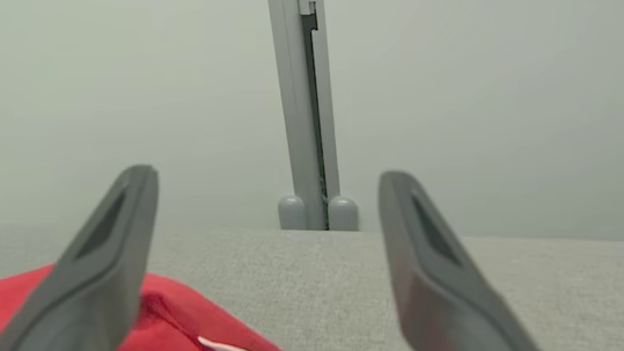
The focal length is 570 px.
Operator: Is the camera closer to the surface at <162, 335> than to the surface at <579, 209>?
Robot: Yes.
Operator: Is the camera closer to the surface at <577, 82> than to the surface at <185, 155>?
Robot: Yes.
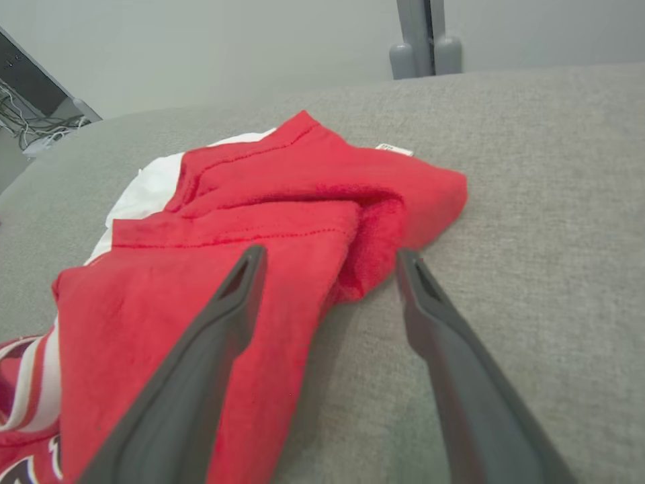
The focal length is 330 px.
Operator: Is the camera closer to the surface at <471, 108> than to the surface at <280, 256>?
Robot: No.
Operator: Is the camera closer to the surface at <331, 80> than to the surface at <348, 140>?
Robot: No.
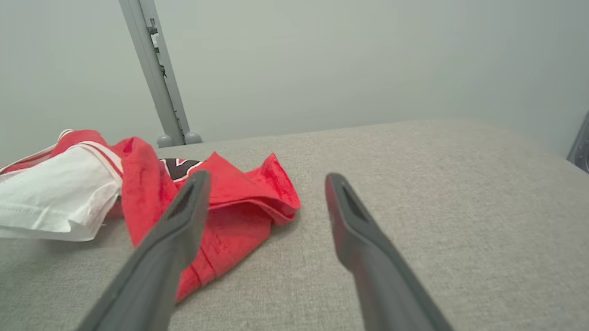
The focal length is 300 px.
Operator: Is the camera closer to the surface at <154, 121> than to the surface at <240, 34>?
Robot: No.
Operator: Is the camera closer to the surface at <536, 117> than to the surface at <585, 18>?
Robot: No.
